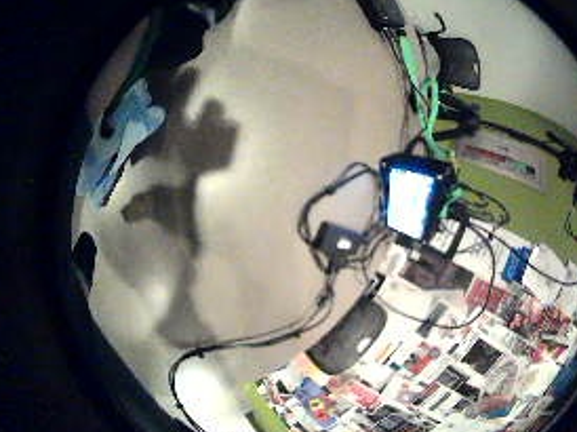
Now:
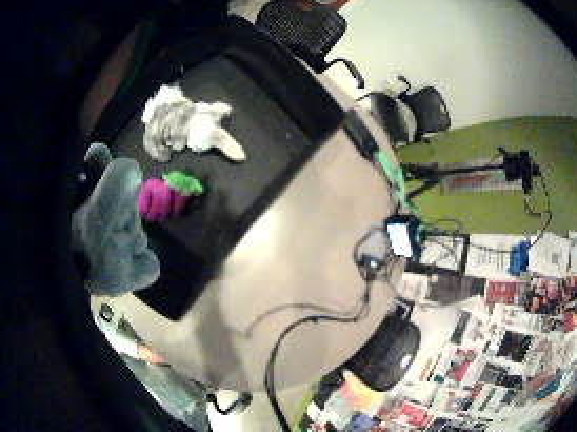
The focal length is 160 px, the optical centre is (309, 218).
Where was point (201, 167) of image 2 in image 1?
out of view
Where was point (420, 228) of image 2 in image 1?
[455, 195]
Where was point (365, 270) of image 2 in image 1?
[325, 256]
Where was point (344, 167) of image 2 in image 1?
[312, 19]
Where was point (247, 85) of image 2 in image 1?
out of view
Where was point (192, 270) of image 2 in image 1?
out of view
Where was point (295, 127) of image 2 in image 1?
out of view
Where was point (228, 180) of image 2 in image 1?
out of view
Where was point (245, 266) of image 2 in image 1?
out of view
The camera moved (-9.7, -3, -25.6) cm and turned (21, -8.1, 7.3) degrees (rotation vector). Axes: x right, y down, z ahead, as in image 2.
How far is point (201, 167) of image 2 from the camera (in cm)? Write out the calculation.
In image 1: out of view, so can't triangulate
Estimated depth ~ 25.3 cm
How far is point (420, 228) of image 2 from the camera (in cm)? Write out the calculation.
In image 1: (455, 195)
Lens distortion: too large to triangulate
Estimated depth ~ 40.1 cm
